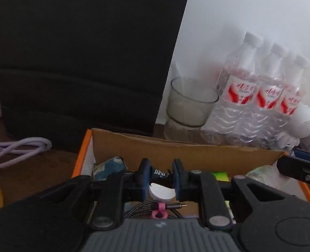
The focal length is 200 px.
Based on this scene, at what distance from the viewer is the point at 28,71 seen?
22.7 cm

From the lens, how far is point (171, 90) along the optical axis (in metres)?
0.321

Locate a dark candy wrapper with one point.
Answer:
[159,172]

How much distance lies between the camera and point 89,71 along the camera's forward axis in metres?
0.230

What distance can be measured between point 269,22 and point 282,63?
8.0cm

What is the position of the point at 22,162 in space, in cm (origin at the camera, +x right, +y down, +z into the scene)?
(-21.0, 6.0, 25.9)

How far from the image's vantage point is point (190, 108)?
1.021 feet

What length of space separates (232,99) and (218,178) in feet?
0.445

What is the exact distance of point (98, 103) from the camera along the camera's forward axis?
259 mm

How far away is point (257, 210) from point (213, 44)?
31.7 centimetres

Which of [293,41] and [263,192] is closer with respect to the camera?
[263,192]

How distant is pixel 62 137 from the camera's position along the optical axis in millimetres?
291

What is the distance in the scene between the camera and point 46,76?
233 mm

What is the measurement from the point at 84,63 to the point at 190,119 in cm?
18.8

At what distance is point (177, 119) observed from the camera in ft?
1.099

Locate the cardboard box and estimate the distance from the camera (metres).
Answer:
[184,149], 0.280 metres

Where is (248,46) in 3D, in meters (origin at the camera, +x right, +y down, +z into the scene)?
(0.154, -0.130, 0.282)

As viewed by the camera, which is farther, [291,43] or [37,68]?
[291,43]

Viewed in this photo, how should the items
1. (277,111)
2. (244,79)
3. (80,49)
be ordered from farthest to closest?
(277,111)
(244,79)
(80,49)
